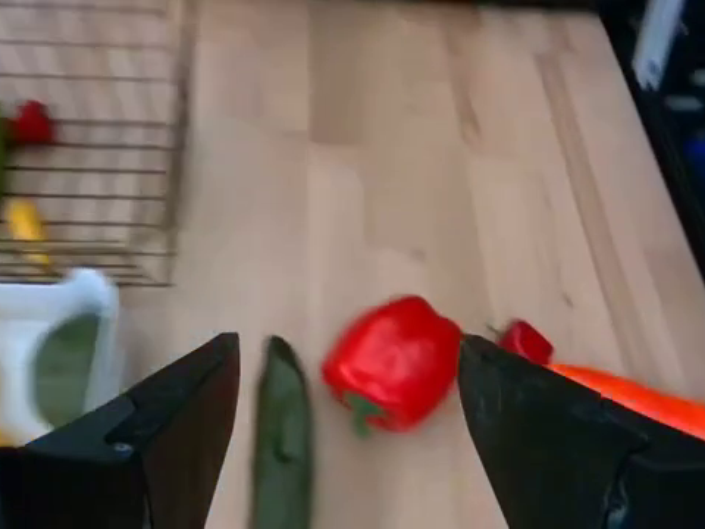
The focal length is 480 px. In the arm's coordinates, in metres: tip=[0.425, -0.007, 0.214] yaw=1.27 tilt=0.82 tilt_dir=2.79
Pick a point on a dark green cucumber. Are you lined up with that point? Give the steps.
Dark green cucumber: pixel (282, 432)
Spot straight below the gripper: (313, 449)
Error right in the image: about -0.018 m
Error up in the image: about 0.009 m
Image right, in the arm's axes = (cos(yaw), sin(yaw)) = (cos(1.27), sin(1.27)) = (0.296, 0.955)
Image up, in the arm's axes = (-sin(yaw), cos(yaw)) = (-0.955, 0.296)
Move = error right * image right + error up * image up = -0.018 * (0.296, 0.955) + 0.009 * (-0.955, 0.296) = (-0.014, -0.015) m
Goal = tip + move = (0.425, -0.007) + (-0.014, -0.015) = (0.411, -0.022) m
Distance to move = sqrt((-0.014)^2 + (-0.015)^2) = 0.021 m
Lined up (within 0.02 m)? 0.021 >= 0.02, so no
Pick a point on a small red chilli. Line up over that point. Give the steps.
Small red chilli: pixel (525, 341)
Spot straight below the gripper: (313, 449)
Error right in the image: about 0.149 m
Error up in the image: about 0.071 m
Image right, in the arm's axes = (cos(yaw), sin(yaw)) = (cos(1.27), sin(1.27)) = (0.296, 0.955)
Image up, in the arm's axes = (-sin(yaw), cos(yaw)) = (-0.955, 0.296)
Move = error right * image right + error up * image up = 0.149 * (0.296, 0.955) + 0.071 * (-0.955, 0.296) = (-0.024, 0.163) m
Goal = tip + move = (0.425, -0.007) + (-0.024, 0.163) = (0.401, 0.156) m
Distance to move = sqrt((-0.024)^2 + 0.163^2) = 0.165 m
Lined up before the move (within 0.02 m)? 0.165 >= 0.02, so no
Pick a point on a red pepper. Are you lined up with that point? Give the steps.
Red pepper: pixel (395, 357)
Spot straight below the gripper: (313, 449)
Error right in the image: about 0.047 m
Error up in the image: about 0.046 m
Image right, in the arm's axes = (cos(yaw), sin(yaw)) = (cos(1.27), sin(1.27)) = (0.296, 0.955)
Image up, in the arm's axes = (-sin(yaw), cos(yaw)) = (-0.955, 0.296)
Move = error right * image right + error up * image up = 0.047 * (0.296, 0.955) + 0.046 * (-0.955, 0.296) = (-0.030, 0.059) m
Goal = tip + move = (0.425, -0.007) + (-0.030, 0.059) = (0.395, 0.052) m
Distance to move = sqrt((-0.030)^2 + 0.059^2) = 0.066 m
Lined up (within 0.02 m)? 0.066 >= 0.02, so no
